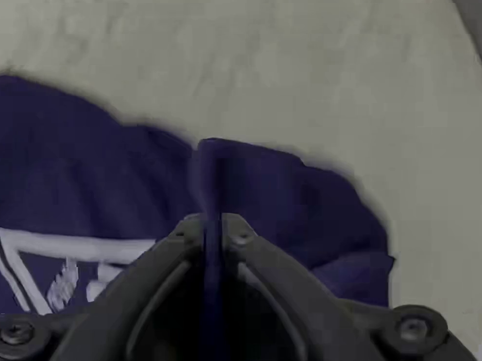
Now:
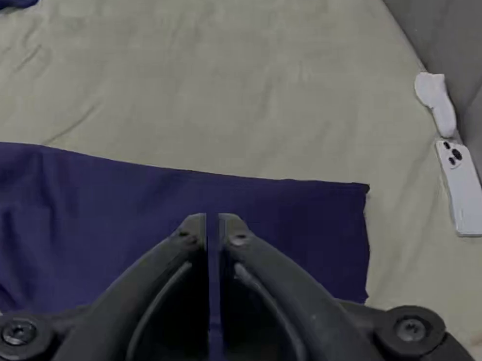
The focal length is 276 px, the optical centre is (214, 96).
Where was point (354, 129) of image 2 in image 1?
[410, 278]
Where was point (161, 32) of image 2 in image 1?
[185, 79]
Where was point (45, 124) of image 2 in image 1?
hidden
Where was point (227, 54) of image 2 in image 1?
[270, 133]
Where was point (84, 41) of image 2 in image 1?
[86, 80]
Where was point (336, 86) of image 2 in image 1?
[407, 203]
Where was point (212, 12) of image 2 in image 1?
[259, 48]
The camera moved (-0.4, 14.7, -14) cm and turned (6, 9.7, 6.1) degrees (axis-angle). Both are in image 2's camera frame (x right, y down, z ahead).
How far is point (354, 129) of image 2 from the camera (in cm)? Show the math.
Match in image 1: (410, 278)
Lens distortion: too large to triangulate
Depth by eye ≈ 35.5 cm
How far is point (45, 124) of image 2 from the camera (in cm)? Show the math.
Match in image 1: hidden, so can't triangulate
Depth by eye ≈ 35.1 cm
